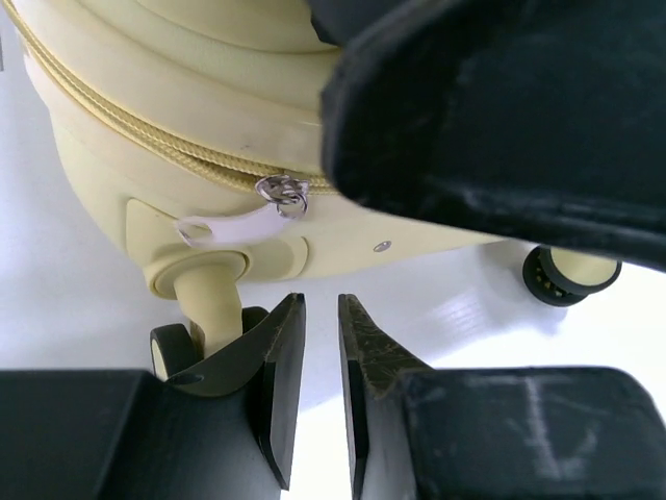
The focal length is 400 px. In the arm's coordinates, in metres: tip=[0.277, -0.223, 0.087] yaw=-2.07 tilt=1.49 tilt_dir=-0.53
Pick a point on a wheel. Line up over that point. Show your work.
Wheel: pixel (554, 296)
Where the gripper would land: (268, 359)
Offset right in the picture ≈ 0.205 m
Offset up in the picture ≈ 0.067 m
Picture right, in the arm's axes = (cos(yaw), sin(yaw)) = (cos(-2.07), sin(-2.07)) = (-0.479, -0.878)
Picture up, in the arm's axes = (-sin(yaw), cos(yaw)) = (0.878, -0.479)
Move = offset right * picture right + offset up * picture up = 0.205 * (-0.479, -0.878) + 0.067 * (0.878, -0.479) = (-0.039, -0.212) m
New position = tip + move = (0.277, -0.223) + (-0.039, -0.212) = (0.238, -0.435) m
Length of the move = sqrt((-0.039)^2 + (-0.212)^2) = 0.216 m
Lined up before moving (within 0.02 m)? 0.216 >= 0.02, so no
